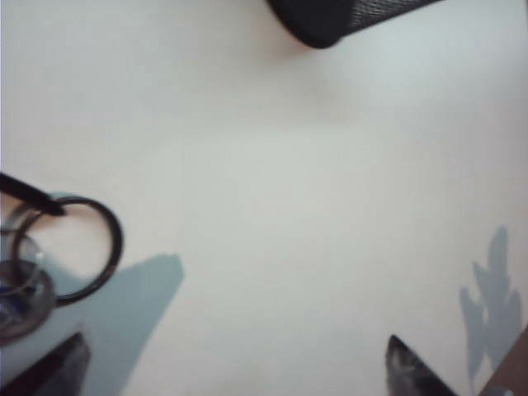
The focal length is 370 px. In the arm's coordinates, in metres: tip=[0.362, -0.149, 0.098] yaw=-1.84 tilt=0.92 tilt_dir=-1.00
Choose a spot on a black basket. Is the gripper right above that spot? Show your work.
Black basket: pixel (318, 22)
Spot straight below the gripper: (132, 311)
Gap right in the image ≈ 0.088 m
Gap up in the image ≈ 0.151 m
Image right, in the arm's axes = (cos(yaw), sin(yaw)) = (cos(-1.84), sin(-1.84)) = (-0.266, -0.964)
Image up, in the arm's axes = (-sin(yaw), cos(yaw)) = (0.964, -0.266)
Move = gap right × image right + gap up × image up = 0.088 × (-0.266, -0.964) + 0.151 × (0.964, -0.266) = (0.122, -0.125) m
New position = tip + move = (0.362, -0.149) + (0.122, -0.125) = (0.484, -0.274) m
Length of the move = √(0.122² + (-0.125)²) = 0.175 m
Lined up (within 0.02 m)? 0.175 ≥ 0.02, so no
